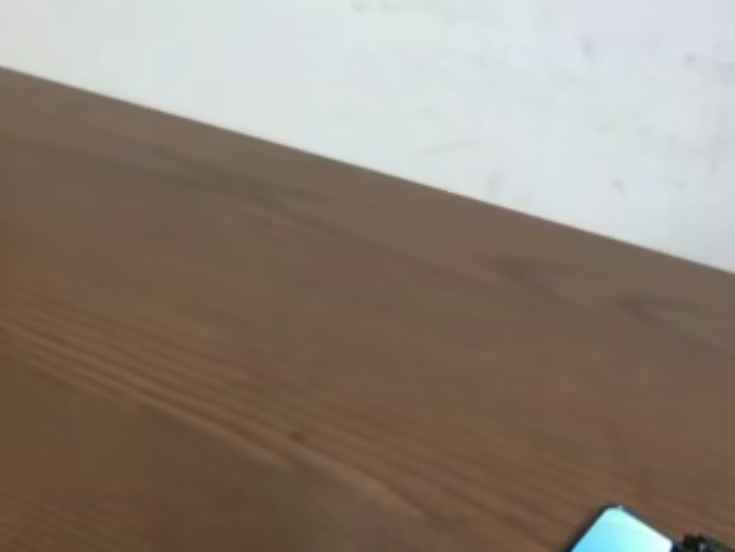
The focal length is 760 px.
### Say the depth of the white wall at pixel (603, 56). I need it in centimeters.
approximately 55.7 cm

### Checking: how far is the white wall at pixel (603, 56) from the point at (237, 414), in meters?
approximately 0.377 m

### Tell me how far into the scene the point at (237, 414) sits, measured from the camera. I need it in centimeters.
approximately 35.4 cm

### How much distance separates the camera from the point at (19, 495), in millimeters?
approximately 288 mm

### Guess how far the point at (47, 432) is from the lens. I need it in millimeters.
approximately 319 mm

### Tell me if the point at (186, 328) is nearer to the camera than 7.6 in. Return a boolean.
false

